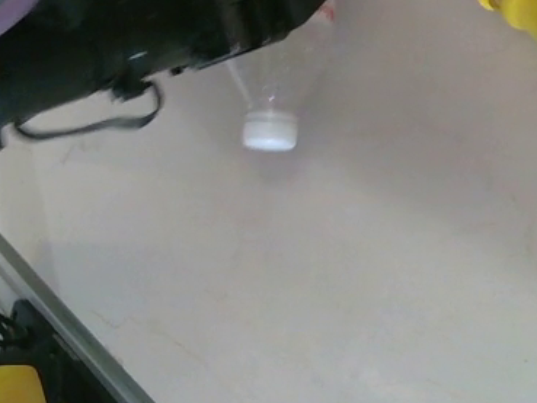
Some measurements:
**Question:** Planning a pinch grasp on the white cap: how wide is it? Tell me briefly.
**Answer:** 34 millimeters or so.

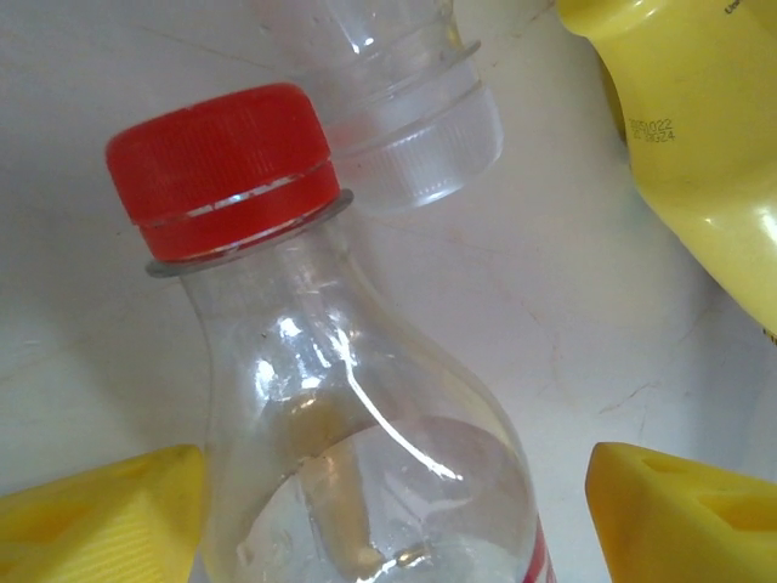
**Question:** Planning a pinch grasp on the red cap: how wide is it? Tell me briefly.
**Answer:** 17 millimeters or so.

